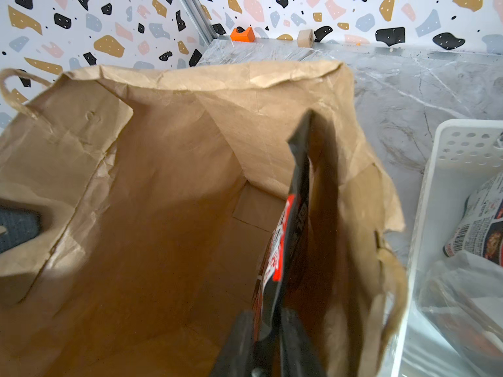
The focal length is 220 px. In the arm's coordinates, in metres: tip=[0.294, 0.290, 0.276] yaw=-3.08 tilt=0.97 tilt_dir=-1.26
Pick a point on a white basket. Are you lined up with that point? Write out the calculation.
White basket: at (467, 158)
Where the gripper would land, going straight down: (330, 315)
Error right in the image ≈ 0.205 m
Error up in the image ≈ 0.179 m
Image right, in the arm's axes = (cos(yaw), sin(yaw)) = (cos(-3.08), sin(-3.08)) = (-0.998, -0.062)
Image up, in the arm's axes = (-sin(yaw), cos(yaw)) = (0.062, -0.998)
Move = error right · image right + error up · image up = 0.205 · (-0.998, -0.062) + 0.179 · (0.062, -0.998) = (-0.193, -0.191) m
New position = tip + move = (0.294, 0.290) + (-0.193, -0.191) = (0.101, 0.099) m
Distance to move = √((-0.193)² + (-0.191)²) = 0.272 m
Lined up (within 0.02 m)? 0.272 ≥ 0.02, so no
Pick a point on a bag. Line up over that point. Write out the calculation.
Bag: at (148, 160)
Where the gripper would land, going straight down: (330, 315)
Error right in the image ≈ -0.120 m
Error up in the image ≈ 0.117 m
Image right, in the arm's axes = (cos(yaw), sin(yaw)) = (cos(-3.08), sin(-3.08)) = (-0.998, -0.062)
Image up, in the arm's axes = (-sin(yaw), cos(yaw)) = (0.062, -0.998)
Move = error right · image right + error up · image up = -0.120 · (-0.998, -0.062) + 0.117 · (0.062, -0.998) = (0.127, -0.109) m
New position = tip + move = (0.294, 0.290) + (0.127, -0.109) = (0.421, 0.181) m
Distance to move = √(0.127² + (-0.109)²) = 0.167 m
Lined up before the move (within 0.02 m)? 0.167 ≥ 0.02, so no
